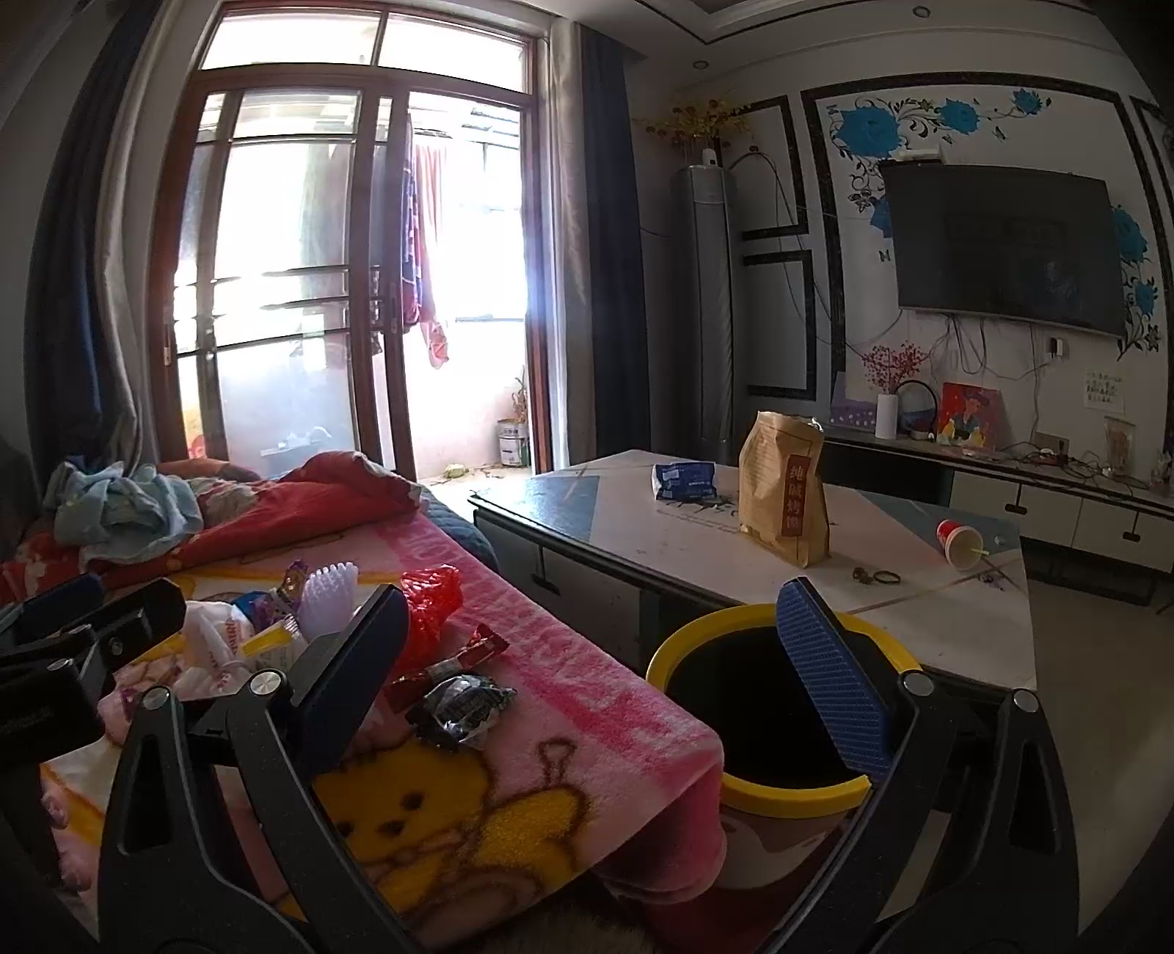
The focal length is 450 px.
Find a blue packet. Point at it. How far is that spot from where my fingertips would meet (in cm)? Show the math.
Where the fingertips would meet: pixel (590, 592), depth ≈ 12.9 cm
Blue packet: pixel (683, 481), depth ≈ 112.3 cm
Forward = object depth - fingertip depth = 112.3 - 12.9 = 99.4 cm
Right of the fingertips ≈ 24.2 cm
Down from the fingertips ≈ 0.0 cm
Total distance = sqrt(forward^2 + right^2 + down^2) = sqrt(99.4^2 + 24.2^2 + 0.0^2) = 102.3 cm
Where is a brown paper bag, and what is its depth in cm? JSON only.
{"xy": [782, 489], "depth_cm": 72.8}
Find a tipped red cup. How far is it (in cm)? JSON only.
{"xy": [958, 544], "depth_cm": 61.6}
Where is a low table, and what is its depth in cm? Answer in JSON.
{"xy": [918, 610], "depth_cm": 53.6}
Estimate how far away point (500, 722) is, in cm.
26.7
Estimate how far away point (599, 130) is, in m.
1.799
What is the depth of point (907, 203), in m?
1.466
